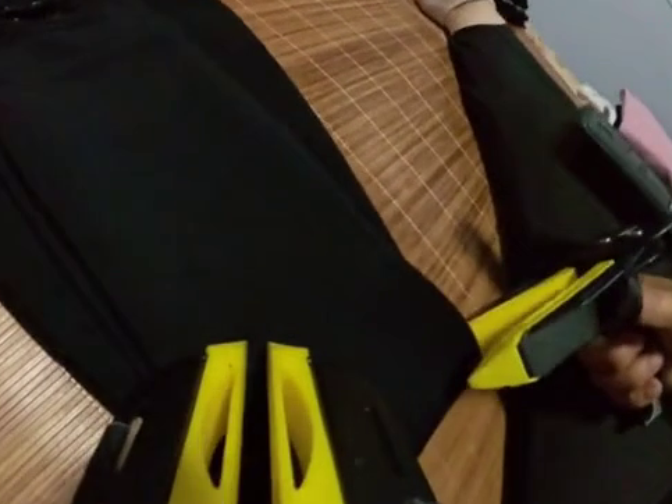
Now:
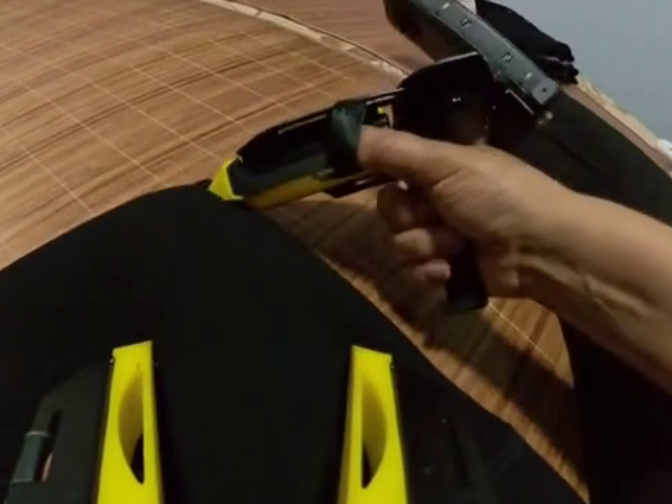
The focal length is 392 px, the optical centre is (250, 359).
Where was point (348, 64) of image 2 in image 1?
out of view
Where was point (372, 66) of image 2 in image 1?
out of view
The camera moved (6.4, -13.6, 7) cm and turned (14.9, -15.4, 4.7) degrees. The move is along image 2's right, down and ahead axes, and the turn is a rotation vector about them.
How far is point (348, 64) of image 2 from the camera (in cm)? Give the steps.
Same point in image 1: out of view, so can't triangulate
Estimated depth ≈ 52.3 cm
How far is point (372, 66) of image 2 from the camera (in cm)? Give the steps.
Same point in image 1: out of view, so can't triangulate
Estimated depth ≈ 53.2 cm
